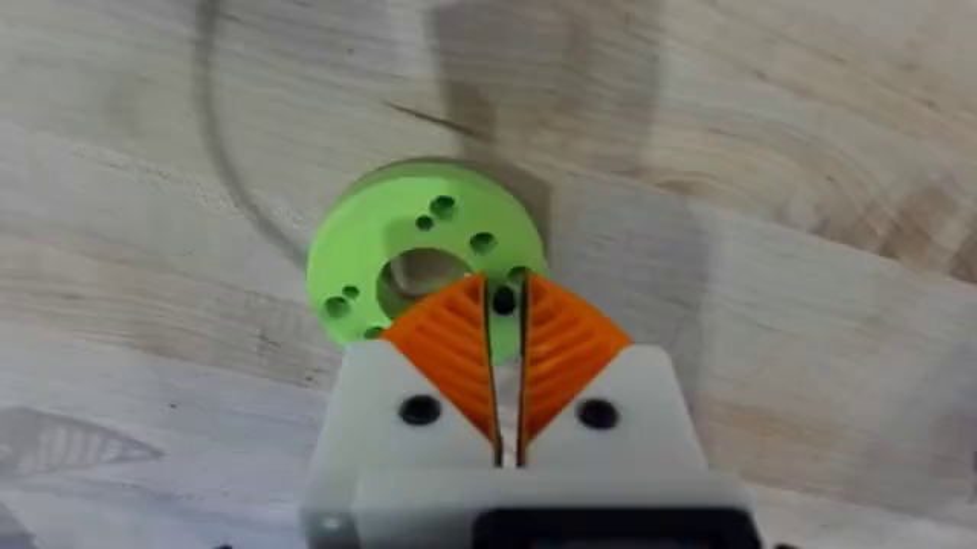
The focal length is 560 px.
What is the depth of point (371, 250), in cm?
19.6
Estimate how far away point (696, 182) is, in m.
0.21
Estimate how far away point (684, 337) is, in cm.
24.5
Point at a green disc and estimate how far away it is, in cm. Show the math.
Location: (422, 208)
Opposite edges: (313, 244), (543, 270)
Size in pixels = sqrt((543 - 313)^2 + (270 - 244)^2) = 231 px
Physical size: about 8.2 cm
Depth = focal length * physical size / size in pixels = 560 * 8.2 / 231 = 19.9 cm
